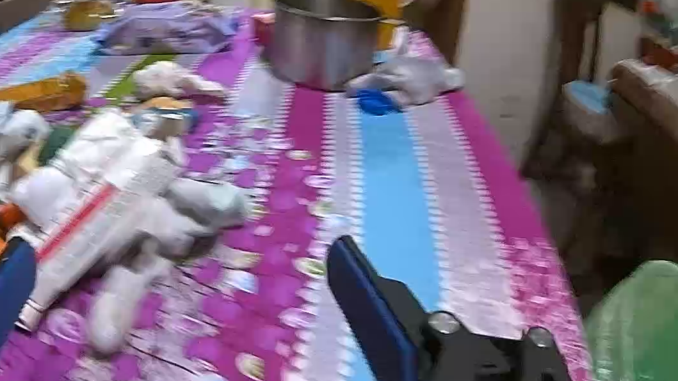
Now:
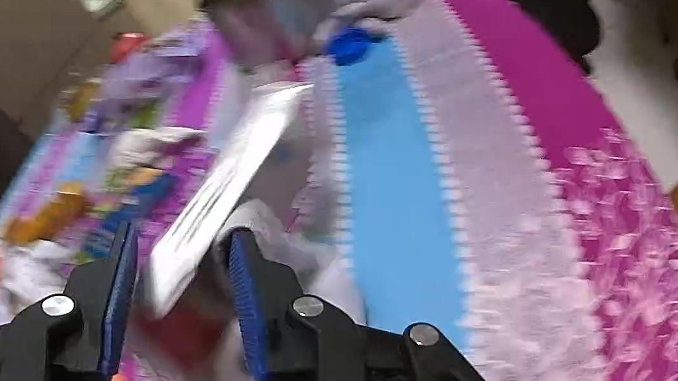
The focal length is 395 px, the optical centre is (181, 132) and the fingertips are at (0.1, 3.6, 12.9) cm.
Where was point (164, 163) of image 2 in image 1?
[185, 103]
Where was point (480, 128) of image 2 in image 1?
[462, 199]
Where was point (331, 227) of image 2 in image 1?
[346, 211]
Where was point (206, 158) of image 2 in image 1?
[231, 119]
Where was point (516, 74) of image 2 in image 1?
[492, 182]
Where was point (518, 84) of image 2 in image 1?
[491, 188]
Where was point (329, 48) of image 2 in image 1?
[356, 94]
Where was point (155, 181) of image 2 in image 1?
[180, 115]
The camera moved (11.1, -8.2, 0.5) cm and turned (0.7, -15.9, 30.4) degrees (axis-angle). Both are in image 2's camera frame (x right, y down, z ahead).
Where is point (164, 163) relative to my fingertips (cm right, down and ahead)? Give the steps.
Same point in image 1: (185, 103)
Lens distortion: small
Without the rotation = (185, 103) rotated by (-0.7, 15.9, -30.4) degrees = (278, 79)
Shift in x = 278 − 164 = 114 px
Pixels from centre = 278 − 181 = 97 px
Depth = (focal length × move right − pixels from centre × move ahead) ÷ shift = (395 × 11.1 − 97 × 0.5) ÷ 114 = (4384.5 − 48.5) ÷ 114 = 4336 ÷ 114 = 38.0 cm
Right of the camera = (x − centre x) × depth ÷ focal length = (164 − 181) × 38.0 ÷ 395 = -1.6 cm
Down from the camera = (y − centre y) × depth ÷ focal length = (163 − 132) × 38.0 ÷ 395 = 3.0 cm
Offset = (right, down, depth) − fingertips = (-1.6, 3.0, 38.0) − (0.1, 3.6, 12.9) = (-1.7, -0.6, 25.1) cm
Would closing now pinch that exact spot? no
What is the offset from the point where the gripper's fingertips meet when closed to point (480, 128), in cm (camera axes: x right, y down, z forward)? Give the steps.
Same point in image 1: (462, 199)
Lens distortion: too large to triangulate
Depth by eye ≈ 18.3 cm
Right of the camera ≈ 17.6 cm
Down from the camera ≈ -0.2 cm
Offset = (right, down, depth) − fingertips = (17.6, -0.2, 18.3) − (0.1, 3.6, 12.9) = (17.5, -3.8, 5.4) cm
Would closing now pinch that exact spot? no
